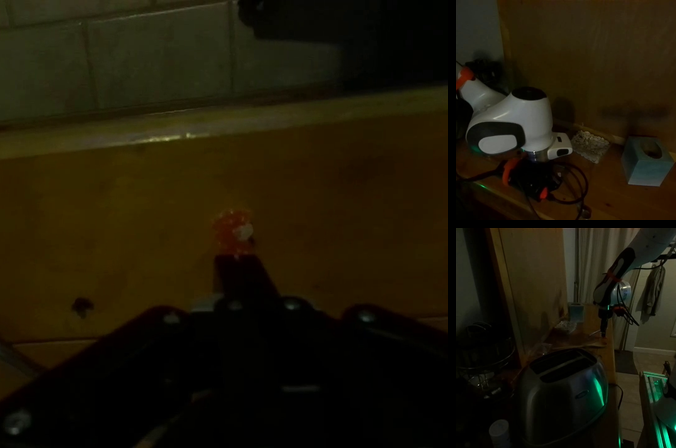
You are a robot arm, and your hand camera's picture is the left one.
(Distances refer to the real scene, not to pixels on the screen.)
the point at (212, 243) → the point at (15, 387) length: 11.3 cm.
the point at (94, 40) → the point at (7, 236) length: 80.2 cm.
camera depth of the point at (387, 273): 18.4 cm.
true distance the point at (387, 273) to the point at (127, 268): 9.9 cm.
